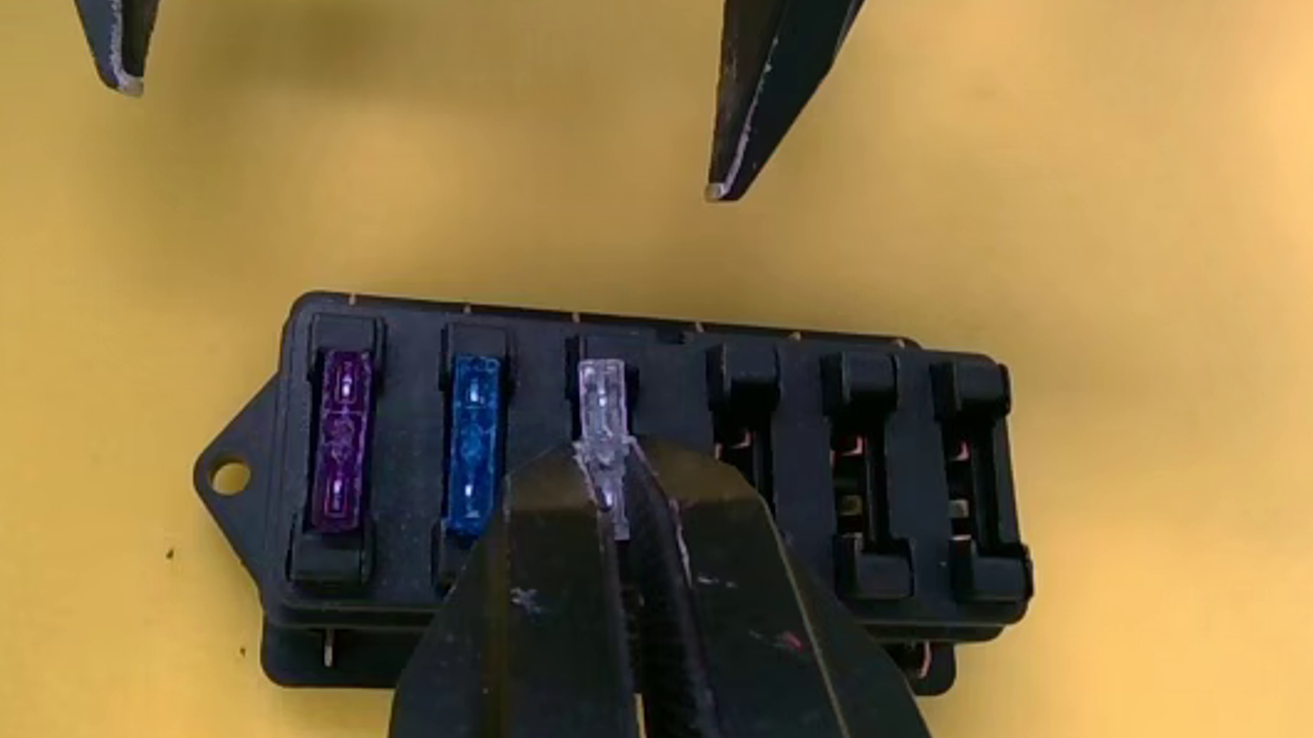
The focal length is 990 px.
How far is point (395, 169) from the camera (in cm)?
14.9
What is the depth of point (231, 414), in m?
0.136
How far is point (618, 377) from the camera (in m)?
0.114
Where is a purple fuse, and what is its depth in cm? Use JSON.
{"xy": [348, 367], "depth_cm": 11.6}
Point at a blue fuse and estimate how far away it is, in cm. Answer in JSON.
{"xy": [479, 377], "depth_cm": 11.8}
